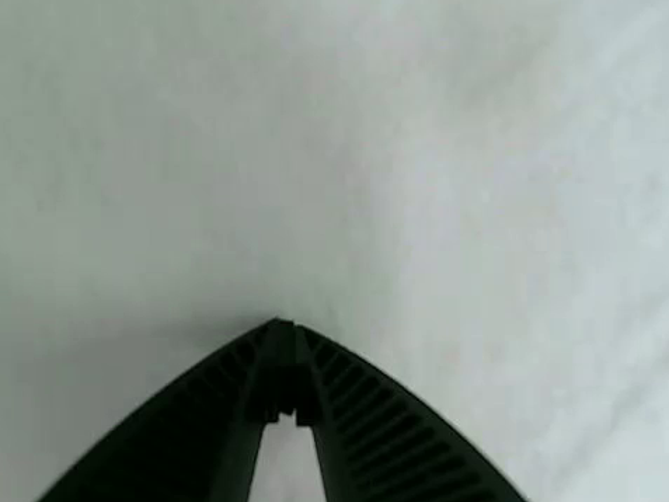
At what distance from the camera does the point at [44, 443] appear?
About 12.4 cm from the camera.
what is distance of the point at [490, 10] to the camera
About 10.8 cm from the camera.
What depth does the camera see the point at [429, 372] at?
Close to 11.9 cm.
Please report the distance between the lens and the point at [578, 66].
About 10.9 cm.
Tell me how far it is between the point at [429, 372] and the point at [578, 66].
Straight line: 6.0 cm.
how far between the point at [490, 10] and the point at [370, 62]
About 2.2 cm.
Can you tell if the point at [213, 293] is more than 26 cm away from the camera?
no
